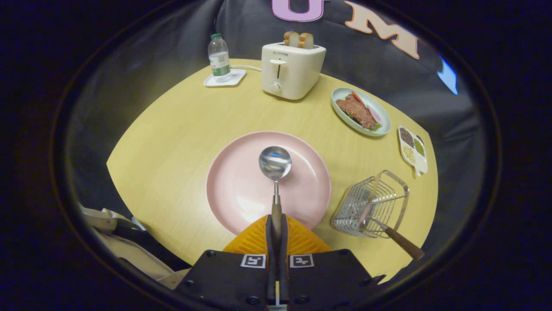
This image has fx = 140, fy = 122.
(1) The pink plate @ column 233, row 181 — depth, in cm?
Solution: 23.5
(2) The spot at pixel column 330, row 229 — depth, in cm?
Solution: 21.5
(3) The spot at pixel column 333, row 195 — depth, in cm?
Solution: 24.7
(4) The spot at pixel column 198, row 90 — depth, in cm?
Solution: 37.2
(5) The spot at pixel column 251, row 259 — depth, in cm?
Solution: 6.1
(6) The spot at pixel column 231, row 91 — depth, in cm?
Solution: 36.8
